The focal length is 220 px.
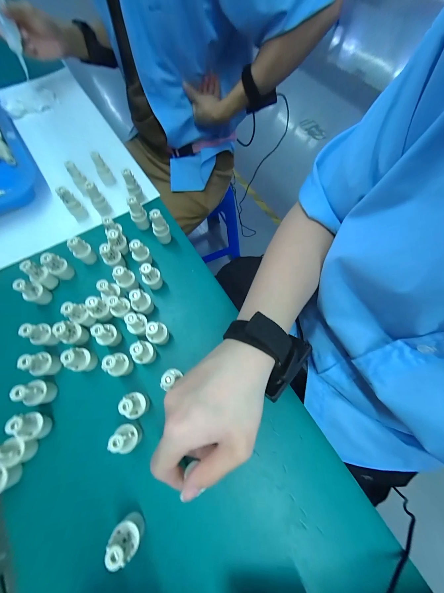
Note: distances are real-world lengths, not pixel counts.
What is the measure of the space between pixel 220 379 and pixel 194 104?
2.000 feet

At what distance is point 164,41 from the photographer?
0.41 meters

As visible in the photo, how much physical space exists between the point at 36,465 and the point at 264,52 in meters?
0.67

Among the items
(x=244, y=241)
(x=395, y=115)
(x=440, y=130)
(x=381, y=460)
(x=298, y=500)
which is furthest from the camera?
(x=244, y=241)

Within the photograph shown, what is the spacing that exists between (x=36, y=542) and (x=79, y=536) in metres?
0.04

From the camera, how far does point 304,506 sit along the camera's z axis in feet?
0.69

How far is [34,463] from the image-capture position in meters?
0.23

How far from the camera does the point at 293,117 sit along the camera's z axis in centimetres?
143.4

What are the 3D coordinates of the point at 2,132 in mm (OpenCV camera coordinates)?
(-406, -302, 400)

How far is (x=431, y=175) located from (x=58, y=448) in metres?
0.42

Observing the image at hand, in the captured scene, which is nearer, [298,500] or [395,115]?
[395,115]

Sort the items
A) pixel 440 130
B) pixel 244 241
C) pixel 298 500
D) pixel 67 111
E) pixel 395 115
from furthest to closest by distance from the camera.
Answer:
pixel 244 241 > pixel 67 111 > pixel 298 500 > pixel 395 115 > pixel 440 130

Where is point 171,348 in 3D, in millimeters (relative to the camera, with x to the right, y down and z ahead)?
(-63, 65, 273)

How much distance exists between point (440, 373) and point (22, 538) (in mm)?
414

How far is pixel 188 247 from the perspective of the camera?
33.2cm

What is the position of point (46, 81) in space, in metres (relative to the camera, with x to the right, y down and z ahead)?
(-0.398, -0.485, 0.491)

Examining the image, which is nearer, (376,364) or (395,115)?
(395,115)

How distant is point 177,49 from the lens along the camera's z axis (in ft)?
1.39

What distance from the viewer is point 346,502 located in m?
0.21

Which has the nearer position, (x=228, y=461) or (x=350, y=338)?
(x=228, y=461)

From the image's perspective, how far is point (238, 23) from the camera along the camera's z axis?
0.37 m

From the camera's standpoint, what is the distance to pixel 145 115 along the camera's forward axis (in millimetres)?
549
